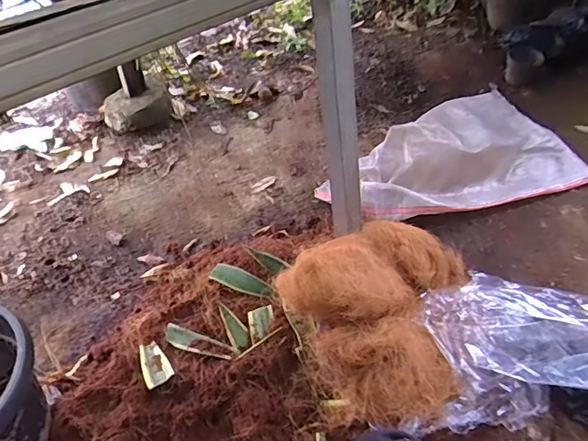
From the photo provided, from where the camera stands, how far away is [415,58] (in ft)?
6.60

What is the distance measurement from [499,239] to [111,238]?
3.323ft

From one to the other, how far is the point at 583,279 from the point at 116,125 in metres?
1.45

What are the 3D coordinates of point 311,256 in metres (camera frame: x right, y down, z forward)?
(0.032, 0.064, 0.870)

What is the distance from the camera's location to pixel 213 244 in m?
1.27

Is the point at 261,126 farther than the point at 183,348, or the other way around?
the point at 261,126

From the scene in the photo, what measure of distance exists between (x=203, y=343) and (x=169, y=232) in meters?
0.43

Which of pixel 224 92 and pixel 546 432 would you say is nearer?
pixel 546 432

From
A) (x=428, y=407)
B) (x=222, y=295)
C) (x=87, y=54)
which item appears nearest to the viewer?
(x=87, y=54)

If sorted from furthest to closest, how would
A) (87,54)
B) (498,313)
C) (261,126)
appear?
(261,126), (498,313), (87,54)

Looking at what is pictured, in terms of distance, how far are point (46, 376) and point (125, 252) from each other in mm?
360

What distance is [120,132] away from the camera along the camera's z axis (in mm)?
1660

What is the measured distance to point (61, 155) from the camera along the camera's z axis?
1627 millimetres

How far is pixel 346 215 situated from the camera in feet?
3.41

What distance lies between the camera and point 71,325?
1.13m

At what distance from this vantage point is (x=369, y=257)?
35.07 inches

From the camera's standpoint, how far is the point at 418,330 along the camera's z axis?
0.88 meters

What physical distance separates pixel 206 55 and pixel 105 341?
1408 mm

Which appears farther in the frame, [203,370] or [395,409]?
[203,370]

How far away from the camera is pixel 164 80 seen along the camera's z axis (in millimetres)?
1859

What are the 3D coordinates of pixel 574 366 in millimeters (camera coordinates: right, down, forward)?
(481, 251, 828)

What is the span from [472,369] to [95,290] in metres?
0.87

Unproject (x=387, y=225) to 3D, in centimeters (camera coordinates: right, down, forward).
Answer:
(19.2, 1.0, 100.2)
